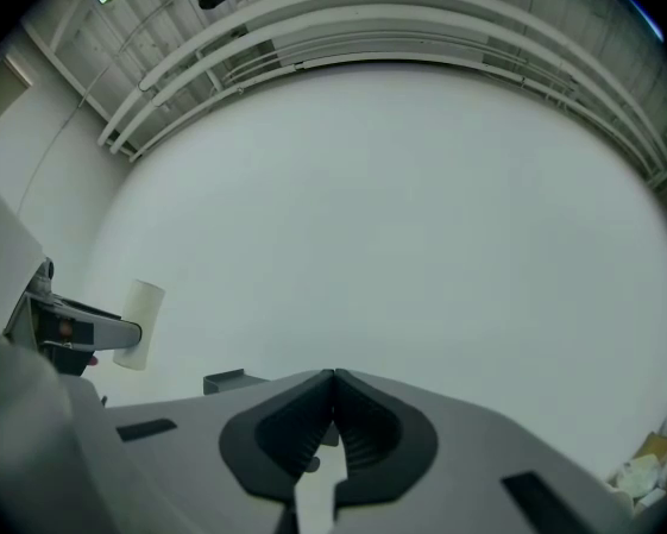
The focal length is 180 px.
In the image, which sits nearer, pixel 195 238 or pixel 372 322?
pixel 372 322

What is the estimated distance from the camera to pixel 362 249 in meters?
0.27

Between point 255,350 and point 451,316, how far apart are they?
29.7cm

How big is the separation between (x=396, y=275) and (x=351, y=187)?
0.18 metres

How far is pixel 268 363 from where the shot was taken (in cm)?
24.2

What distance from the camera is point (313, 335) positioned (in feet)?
0.80

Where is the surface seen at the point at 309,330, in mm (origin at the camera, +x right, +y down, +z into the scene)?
(-35, 91, 248)

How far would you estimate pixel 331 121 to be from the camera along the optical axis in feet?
1.40

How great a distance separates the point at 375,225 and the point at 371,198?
5.7cm

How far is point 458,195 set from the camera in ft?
0.90

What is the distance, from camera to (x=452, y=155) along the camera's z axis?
1.025ft

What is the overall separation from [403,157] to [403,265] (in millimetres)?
239

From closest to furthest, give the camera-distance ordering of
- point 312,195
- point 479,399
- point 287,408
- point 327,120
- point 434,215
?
point 287,408
point 479,399
point 434,215
point 312,195
point 327,120

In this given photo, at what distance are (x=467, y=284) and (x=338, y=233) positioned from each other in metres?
0.21

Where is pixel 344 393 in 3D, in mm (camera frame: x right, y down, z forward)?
(6, 70, 86)

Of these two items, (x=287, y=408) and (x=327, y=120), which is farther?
(x=327, y=120)

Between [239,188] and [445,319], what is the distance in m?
0.50

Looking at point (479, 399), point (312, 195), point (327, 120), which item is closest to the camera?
point (479, 399)

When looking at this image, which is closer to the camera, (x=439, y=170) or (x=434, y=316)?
(x=434, y=316)

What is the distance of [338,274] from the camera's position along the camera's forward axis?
268mm

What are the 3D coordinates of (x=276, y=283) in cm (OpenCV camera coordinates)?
(-9.3, 2.7, 28.4)

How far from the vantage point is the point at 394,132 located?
36.5 cm

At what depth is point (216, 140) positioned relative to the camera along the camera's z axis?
0.56 metres
